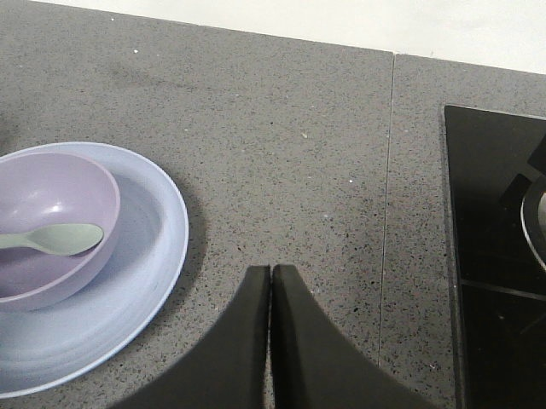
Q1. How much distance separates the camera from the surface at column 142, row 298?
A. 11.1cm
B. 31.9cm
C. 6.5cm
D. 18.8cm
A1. B

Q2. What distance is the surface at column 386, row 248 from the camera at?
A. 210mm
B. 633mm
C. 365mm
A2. C

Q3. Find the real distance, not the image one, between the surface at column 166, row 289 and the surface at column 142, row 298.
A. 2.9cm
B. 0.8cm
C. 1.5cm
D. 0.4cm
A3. A

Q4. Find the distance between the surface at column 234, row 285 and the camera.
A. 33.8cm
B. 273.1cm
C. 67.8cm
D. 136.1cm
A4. A

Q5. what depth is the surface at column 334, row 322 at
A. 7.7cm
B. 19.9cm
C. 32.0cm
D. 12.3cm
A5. C

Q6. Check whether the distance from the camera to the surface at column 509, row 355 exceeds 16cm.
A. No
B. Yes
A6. B

